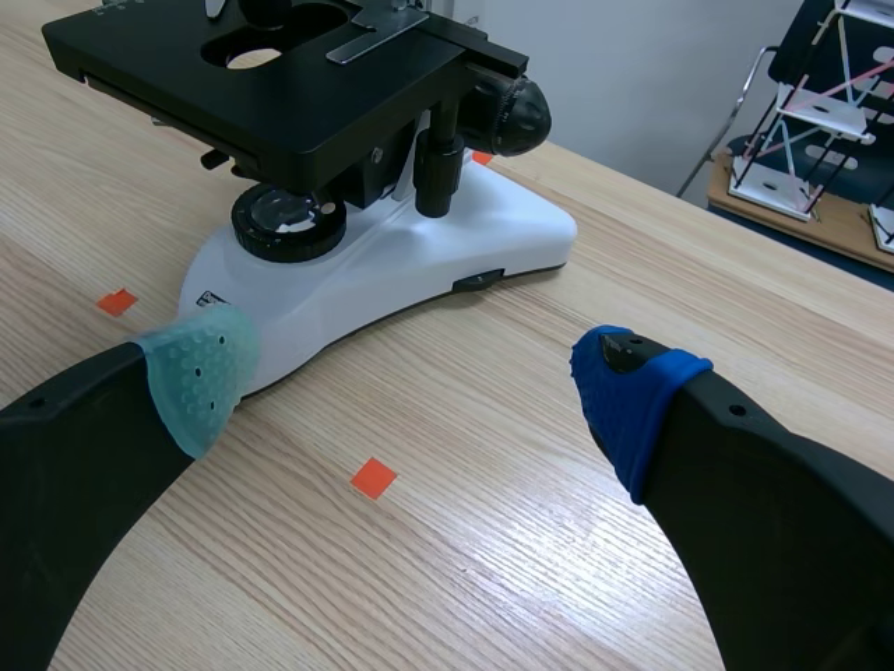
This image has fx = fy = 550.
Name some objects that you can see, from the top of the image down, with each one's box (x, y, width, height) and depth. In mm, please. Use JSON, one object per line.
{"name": "chair", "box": [677, 0, 217, 203], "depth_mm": 950}
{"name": "white model structure", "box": [729, 0, 165, 231], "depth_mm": 965}
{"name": "orange tape square", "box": [96, 288, 42, 29], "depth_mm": 357}
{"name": "orange tape square", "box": [351, 459, 46, 41], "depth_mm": 307}

